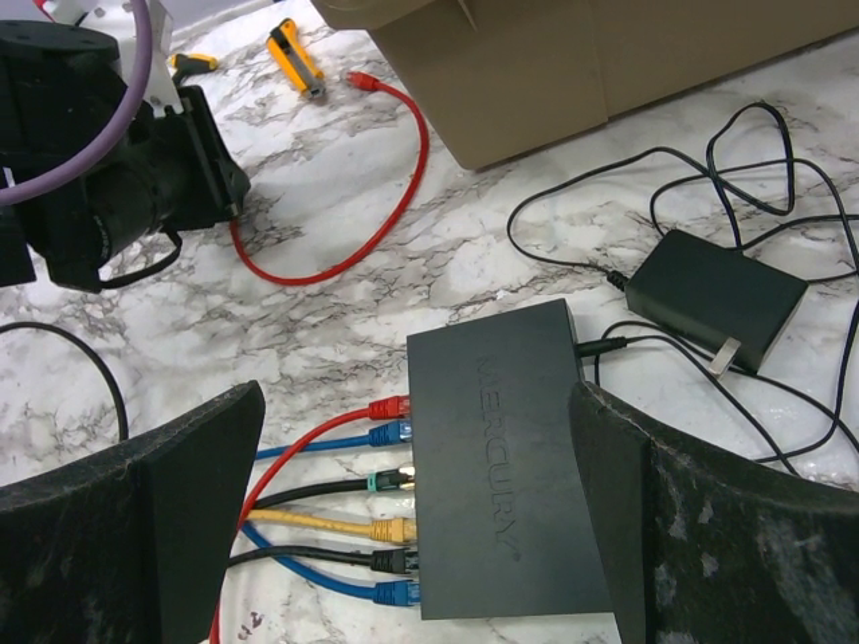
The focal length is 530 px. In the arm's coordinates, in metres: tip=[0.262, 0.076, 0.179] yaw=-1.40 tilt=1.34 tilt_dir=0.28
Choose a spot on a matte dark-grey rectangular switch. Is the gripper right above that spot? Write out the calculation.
Matte dark-grey rectangular switch: pixel (503, 483)
Spot straight below the gripper: (538, 475)
Offset right in the picture: about -0.019 m
Offset up in the picture: about -0.004 m
Picture right, in the arm's axes = (cos(yaw), sin(yaw)) = (cos(-1.40), sin(-1.40)) = (0.170, -0.985)
Picture up, in the arm's axes = (-sin(yaw), cos(yaw)) = (0.985, 0.170)
Move = offset right * picture right + offset up * picture up = -0.019 * (0.170, -0.985) + (-0.004) * (0.985, 0.170) = (-0.007, 0.018) m
Goal = tip + move = (0.262, 0.076) + (-0.007, 0.018) = (0.255, 0.094) m
Distance to move = sqrt((-0.007)^2 + 0.018^2) = 0.019 m
Lined up (within 0.02 m)? 0.019 < 0.02, so yes
